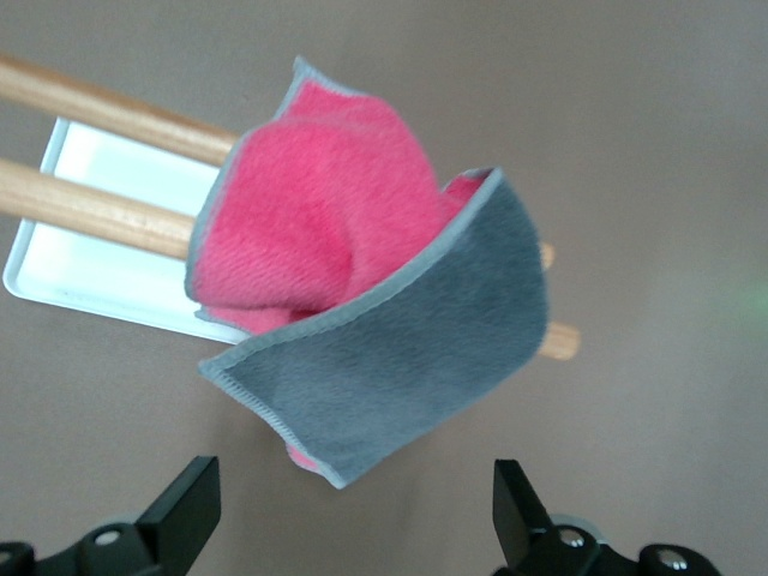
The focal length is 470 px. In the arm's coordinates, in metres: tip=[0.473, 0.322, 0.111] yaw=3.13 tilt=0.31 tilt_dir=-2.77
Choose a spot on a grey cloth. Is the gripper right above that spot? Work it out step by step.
Grey cloth: at (358, 378)
Going straight down, the gripper lands at: (345, 449)
Offset right in the picture ≈ 0.000 m
Offset up in the picture ≈ 0.032 m
Picture right, in the arm's axes = (cos(yaw), sin(yaw)) = (cos(3.13), sin(3.13)) = (-1.000, 0.012)
Picture up, in the arm's axes = (-sin(yaw), cos(yaw)) = (-0.012, -1.000)
Move = offset right × picture right + offset up × picture up = 0.000 × (-1.000, 0.012) + 0.032 × (-0.012, -1.000) = (0.000, -0.032) m
Goal = tip + move = (0.473, 0.322) + (0.000, -0.032) = (0.473, 0.290) m
Distance to move = √(0.000² + (-0.032)²) = 0.032 m
Lined up (within 0.02 m)? 0.032 ≥ 0.02, so no
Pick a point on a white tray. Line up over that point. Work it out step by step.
White tray: at (57, 267)
Going straight down, the gripper lands at: (345, 449)
Offset right in the picture ≈ -0.134 m
Offset up in the picture ≈ 0.079 m
Picture right, in the arm's axes = (cos(yaw), sin(yaw)) = (cos(3.13), sin(3.13)) = (-1.000, 0.012)
Picture up, in the arm's axes = (-sin(yaw), cos(yaw)) = (-0.012, -1.000)
Move = offset right × picture right + offset up × picture up = -0.134 × (-1.000, 0.012) + 0.079 × (-0.012, -1.000) = (0.133, -0.081) m
Goal = tip + move = (0.473, 0.322) + (0.133, -0.081) = (0.606, 0.241) m
Distance to move = √(0.133² + (-0.081)²) = 0.156 m
Already lined up (within 0.02 m)? 0.156 ≥ 0.02, so no
